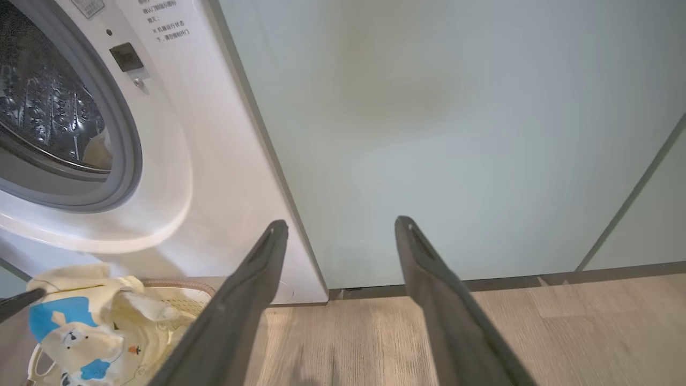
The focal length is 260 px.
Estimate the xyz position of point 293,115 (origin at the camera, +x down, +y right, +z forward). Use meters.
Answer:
(-0.076, -0.047, 0.250)

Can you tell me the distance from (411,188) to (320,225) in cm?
13.2

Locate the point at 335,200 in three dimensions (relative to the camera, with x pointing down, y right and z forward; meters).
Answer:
(0.007, -0.009, 0.325)

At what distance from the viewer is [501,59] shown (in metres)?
0.212

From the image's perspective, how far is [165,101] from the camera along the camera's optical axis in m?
0.262

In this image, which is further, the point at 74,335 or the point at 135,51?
the point at 74,335

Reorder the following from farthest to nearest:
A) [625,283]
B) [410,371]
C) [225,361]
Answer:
[625,283], [410,371], [225,361]

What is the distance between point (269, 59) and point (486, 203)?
0.291 meters

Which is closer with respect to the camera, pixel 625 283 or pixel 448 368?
pixel 448 368

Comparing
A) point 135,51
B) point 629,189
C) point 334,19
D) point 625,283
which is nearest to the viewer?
point 334,19

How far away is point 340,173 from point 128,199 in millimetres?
314

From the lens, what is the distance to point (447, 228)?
35.7cm

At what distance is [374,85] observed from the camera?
0.229 meters

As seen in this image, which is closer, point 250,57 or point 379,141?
point 250,57

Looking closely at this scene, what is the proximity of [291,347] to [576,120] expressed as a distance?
0.545 metres

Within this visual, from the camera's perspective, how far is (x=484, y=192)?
0.311 metres

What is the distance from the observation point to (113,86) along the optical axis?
25.5 centimetres

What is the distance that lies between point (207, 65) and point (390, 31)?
156 mm

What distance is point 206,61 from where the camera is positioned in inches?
8.57

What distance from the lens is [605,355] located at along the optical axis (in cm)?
40.1

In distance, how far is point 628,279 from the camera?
48.3 cm

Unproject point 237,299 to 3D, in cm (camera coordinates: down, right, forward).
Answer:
(2.9, -2.9, 7.1)

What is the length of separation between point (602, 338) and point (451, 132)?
480mm
